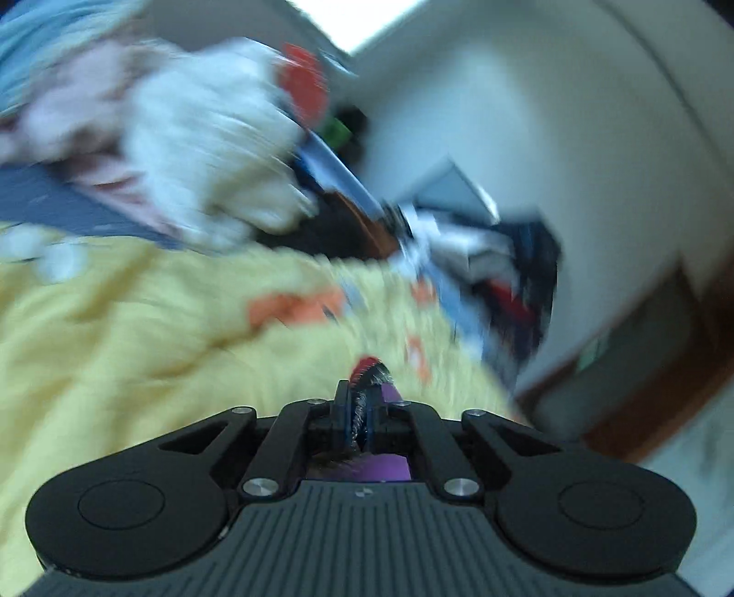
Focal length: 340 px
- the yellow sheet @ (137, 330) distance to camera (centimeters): 21.4
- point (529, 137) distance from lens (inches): 85.7
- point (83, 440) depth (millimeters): 136
